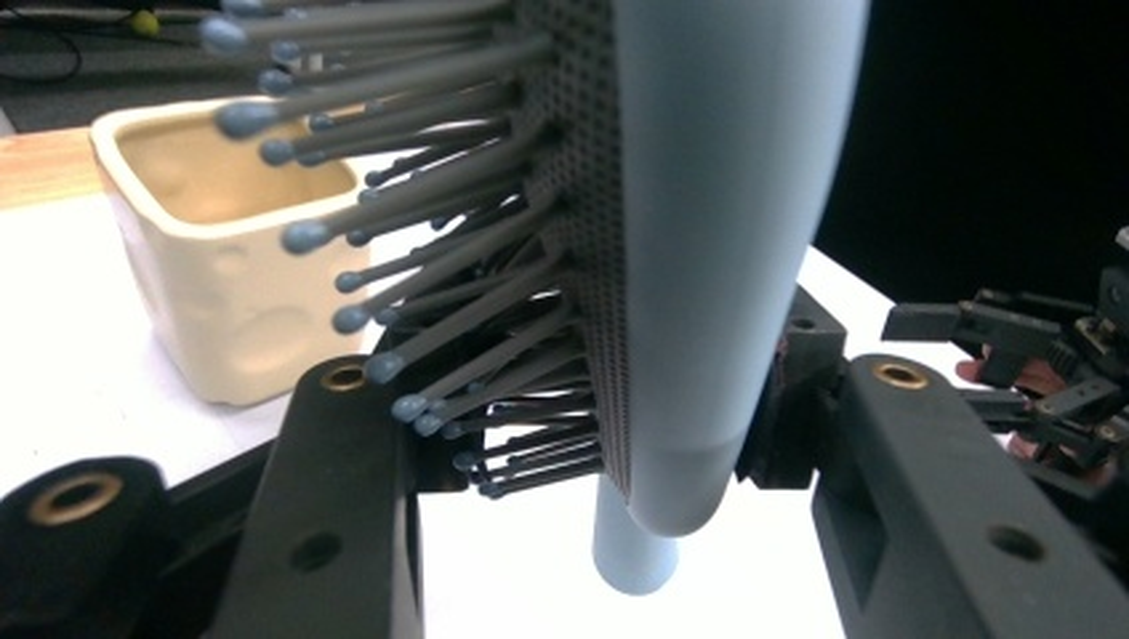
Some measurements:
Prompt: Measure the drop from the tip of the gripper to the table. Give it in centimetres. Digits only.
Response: 18.5

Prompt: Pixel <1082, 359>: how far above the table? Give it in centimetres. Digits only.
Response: 11.2

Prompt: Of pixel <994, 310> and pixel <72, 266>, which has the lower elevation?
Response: pixel <72, 266>

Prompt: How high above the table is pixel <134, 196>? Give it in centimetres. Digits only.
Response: 10.8

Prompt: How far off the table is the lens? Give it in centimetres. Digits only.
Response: 25.5

